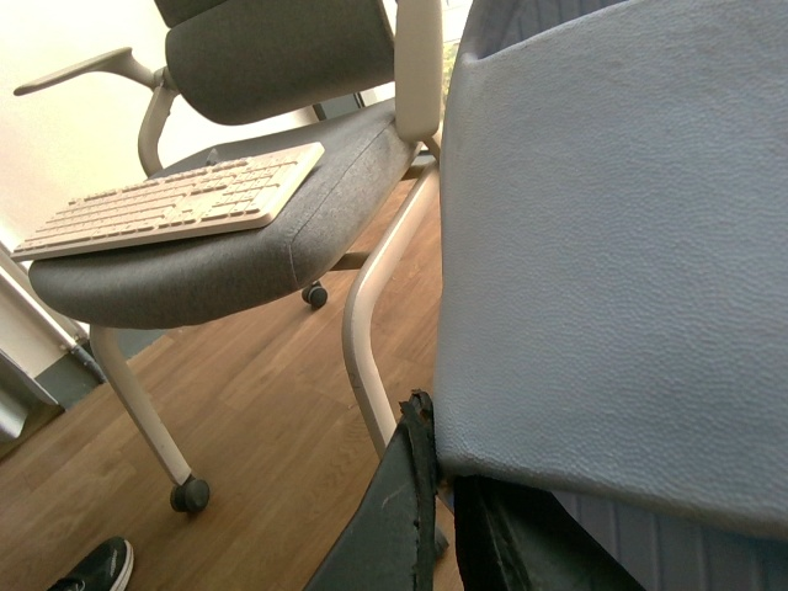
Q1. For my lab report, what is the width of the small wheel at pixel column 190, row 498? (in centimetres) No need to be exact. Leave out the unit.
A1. 6

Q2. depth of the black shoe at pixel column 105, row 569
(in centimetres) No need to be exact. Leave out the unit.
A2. 76

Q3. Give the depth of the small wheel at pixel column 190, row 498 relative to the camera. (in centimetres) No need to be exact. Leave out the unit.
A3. 84

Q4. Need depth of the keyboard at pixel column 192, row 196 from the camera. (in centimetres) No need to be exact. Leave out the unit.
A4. 54

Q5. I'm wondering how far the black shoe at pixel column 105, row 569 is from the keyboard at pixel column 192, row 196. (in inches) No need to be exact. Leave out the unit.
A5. 24

